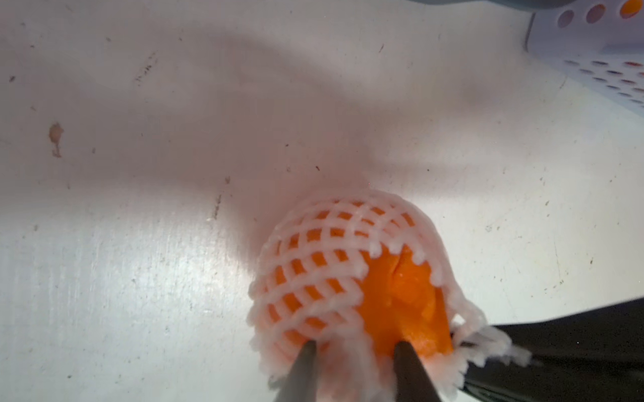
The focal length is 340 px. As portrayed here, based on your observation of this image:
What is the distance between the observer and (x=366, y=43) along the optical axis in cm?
14.3

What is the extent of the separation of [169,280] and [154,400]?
53 mm

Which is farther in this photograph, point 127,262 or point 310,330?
point 127,262

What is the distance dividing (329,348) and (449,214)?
123mm

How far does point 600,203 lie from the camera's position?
243mm

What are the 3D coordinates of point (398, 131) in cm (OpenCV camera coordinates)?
(3.9, -3.3, 16.2)

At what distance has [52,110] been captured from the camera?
11.6cm

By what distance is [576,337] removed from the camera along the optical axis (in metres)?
0.100

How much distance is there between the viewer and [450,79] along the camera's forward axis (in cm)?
16.4

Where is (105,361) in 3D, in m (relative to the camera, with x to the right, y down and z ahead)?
(-0.084, 0.058, 0.148)

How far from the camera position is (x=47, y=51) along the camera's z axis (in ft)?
0.364

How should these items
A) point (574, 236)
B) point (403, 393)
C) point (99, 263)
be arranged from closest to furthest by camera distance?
point (403, 393) → point (99, 263) → point (574, 236)

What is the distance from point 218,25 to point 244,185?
0.058 meters

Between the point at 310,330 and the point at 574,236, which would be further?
the point at 574,236

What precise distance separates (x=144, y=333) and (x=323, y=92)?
4.65 inches

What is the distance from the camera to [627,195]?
0.255 metres

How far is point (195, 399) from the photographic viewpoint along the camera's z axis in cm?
16.8

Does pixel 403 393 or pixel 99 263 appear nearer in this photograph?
pixel 403 393

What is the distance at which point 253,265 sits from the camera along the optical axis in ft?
0.517

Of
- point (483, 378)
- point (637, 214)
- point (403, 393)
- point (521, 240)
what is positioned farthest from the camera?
point (637, 214)

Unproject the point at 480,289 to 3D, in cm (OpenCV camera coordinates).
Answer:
(10.6, 5.4, 21.9)

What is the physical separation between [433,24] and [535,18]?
0.221 feet

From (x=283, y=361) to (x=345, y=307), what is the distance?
0.025 m
